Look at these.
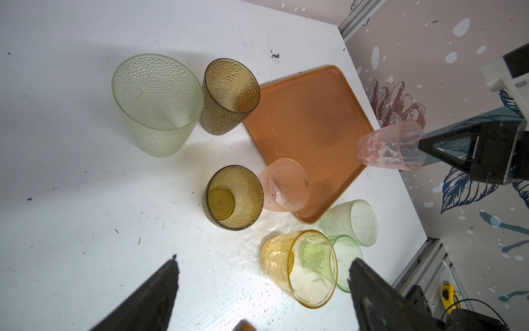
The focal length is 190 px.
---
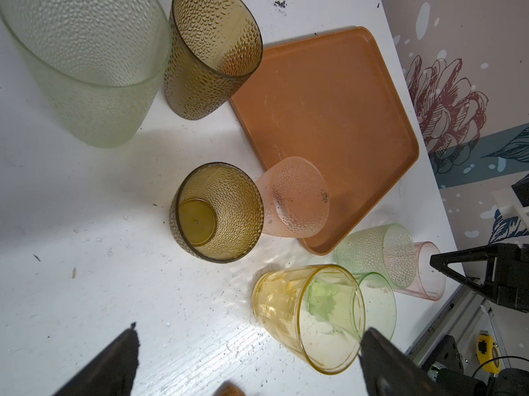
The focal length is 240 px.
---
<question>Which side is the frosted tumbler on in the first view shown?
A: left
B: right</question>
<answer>B</answer>
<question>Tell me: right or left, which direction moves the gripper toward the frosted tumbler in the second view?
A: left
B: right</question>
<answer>A</answer>
